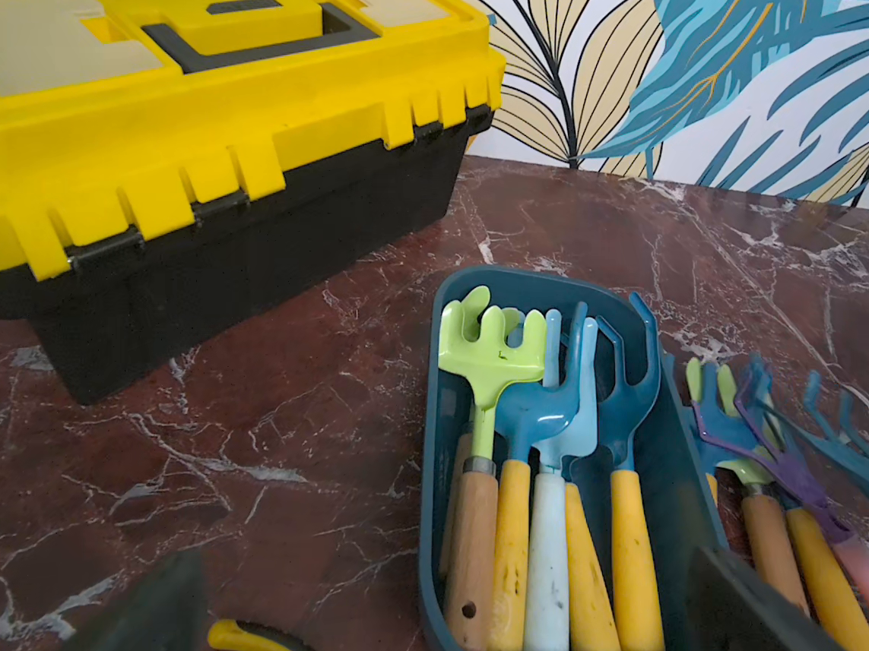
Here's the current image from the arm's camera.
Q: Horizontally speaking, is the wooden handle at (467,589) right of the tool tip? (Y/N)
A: Y
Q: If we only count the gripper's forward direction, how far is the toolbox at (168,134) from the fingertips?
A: 181 millimetres forward.
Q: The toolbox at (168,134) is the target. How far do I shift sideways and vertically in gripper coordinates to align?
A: To center the toolbox at (168,134) on the tool axis, the gripper moves 129 millimetres left and 38 millimetres up.
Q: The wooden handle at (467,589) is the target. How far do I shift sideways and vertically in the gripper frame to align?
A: Move the gripper 12 millimetres right and 147 millimetres down.
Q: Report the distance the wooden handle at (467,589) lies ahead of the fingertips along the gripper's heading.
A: 95 millimetres.
